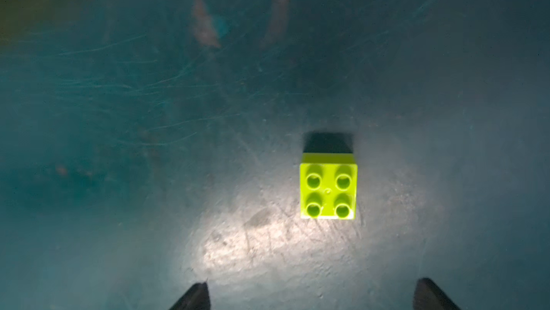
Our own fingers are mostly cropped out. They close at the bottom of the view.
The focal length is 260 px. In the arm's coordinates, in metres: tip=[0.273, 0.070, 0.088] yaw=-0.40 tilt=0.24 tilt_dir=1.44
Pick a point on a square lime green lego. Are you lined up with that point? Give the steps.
Square lime green lego: pixel (326, 171)
Going straight down, the gripper lands at: (315, 210)
Gap right in the image ≈ 0.006 m
Gap up in the image ≈ 0.032 m
Image right, in the arm's axes = (cos(yaw), sin(yaw)) = (cos(-0.40), sin(-0.40)) = (0.921, -0.389)
Image up, in the arm's axes = (-sin(yaw), cos(yaw)) = (0.389, 0.921)
Move = gap right × image right + gap up × image up = 0.006 × (0.921, -0.389) + 0.032 × (0.389, 0.921) = (0.018, 0.027) m
Target = tip + move = (0.273, 0.070) + (0.018, 0.027) = (0.291, 0.097) m
Length of the move = √(0.018² + 0.027²) = 0.032 m
Lined up (within 0.02 m)? 0.032 ≥ 0.02, so no
